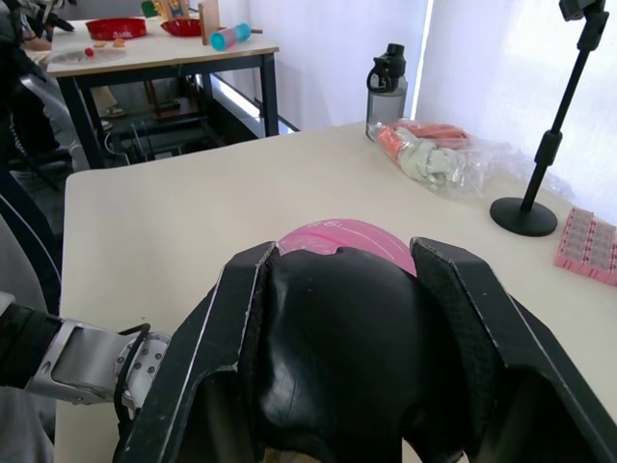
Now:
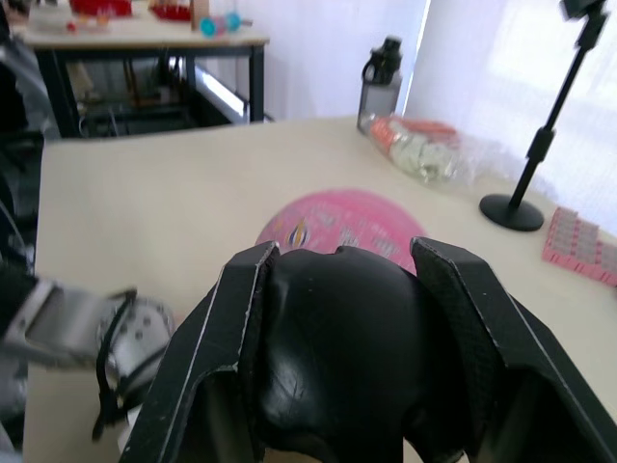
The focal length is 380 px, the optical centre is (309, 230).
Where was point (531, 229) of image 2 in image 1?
[544, 233]
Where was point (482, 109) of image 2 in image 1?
[492, 108]
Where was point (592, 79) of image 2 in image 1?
[603, 74]
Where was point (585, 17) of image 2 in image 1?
[584, 19]
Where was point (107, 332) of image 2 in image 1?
[123, 366]
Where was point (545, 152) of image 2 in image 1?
[553, 156]
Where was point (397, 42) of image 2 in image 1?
[400, 48]
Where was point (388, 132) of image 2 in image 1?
[395, 140]
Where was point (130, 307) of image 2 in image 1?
[144, 342]
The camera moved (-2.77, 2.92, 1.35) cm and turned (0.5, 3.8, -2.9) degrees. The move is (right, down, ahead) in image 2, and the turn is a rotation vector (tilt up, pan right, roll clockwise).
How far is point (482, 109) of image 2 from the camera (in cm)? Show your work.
In image 1: (492, 108)
Lens distortion: small
With the camera's turn undone = (492, 108) rotated by (-0.5, -3.8, 2.9) degrees = (467, 124)
Disparity in x = 467 − 482 = -15 px
Pixels from centre = 467 − 309 = 158 px
Depth = (focal length × move right − pixels from centre × move ahead) ÷ disparity = (380 × (-2.77) − 158 × 1.35) ÷ (-15) = (-1052.6 − 213.3) ÷ (-15) = -1265.9 ÷ (-15) = 84.4 cm
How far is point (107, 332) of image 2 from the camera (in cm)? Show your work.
In image 1: (123, 366)
Lens distortion: small
With the camera's turn undone = (123, 366) rotated by (-0.5, -3.8, 2.9) degrees = (83, 364)
Disparity in y = 364 − 332 = 32 px
Pixels from centre = 364 − 230 = 134 px
Depth = (focal length × move down − pixels from centre × move ahead) ÷ disparity = (380 × 2.92 − 134 × 1.35) ÷ 32 = (1109.6 − 180.9) ÷ 32 = 928.7 ÷ 32 = 29.0 cm
